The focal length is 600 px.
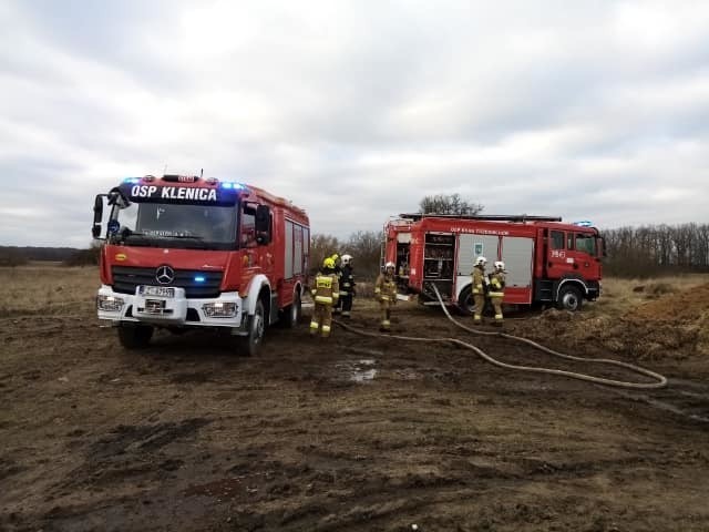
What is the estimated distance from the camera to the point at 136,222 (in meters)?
8.81

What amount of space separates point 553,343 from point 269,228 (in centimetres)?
605

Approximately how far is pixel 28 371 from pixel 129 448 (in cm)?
401

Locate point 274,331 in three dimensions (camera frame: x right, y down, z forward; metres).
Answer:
(-1.67, 1.37, 12.49)

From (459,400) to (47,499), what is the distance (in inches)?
171

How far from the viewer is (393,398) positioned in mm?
6852

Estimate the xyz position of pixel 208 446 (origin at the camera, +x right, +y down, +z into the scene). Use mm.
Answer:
(-1246, 1540, 5125)

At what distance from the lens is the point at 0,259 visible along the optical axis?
5912cm

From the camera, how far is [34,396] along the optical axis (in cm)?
692

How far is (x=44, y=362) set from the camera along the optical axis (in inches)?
346

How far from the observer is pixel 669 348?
1093 centimetres

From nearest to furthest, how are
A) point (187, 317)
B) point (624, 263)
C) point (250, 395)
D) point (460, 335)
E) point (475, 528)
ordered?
point (475, 528), point (250, 395), point (187, 317), point (460, 335), point (624, 263)

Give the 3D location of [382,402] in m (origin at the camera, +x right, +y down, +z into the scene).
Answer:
(0.31, 1.51, 6.61)

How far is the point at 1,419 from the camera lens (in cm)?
599

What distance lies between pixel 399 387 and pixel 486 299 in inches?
390

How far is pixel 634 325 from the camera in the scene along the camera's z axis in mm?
12578

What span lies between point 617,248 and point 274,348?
5221 centimetres

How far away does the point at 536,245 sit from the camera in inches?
675

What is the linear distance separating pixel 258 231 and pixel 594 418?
5.38 meters

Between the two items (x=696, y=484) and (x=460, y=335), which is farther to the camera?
(x=460, y=335)

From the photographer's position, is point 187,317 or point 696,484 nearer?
point 696,484

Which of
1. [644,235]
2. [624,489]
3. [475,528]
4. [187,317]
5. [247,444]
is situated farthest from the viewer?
[644,235]

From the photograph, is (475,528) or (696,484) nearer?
(475,528)
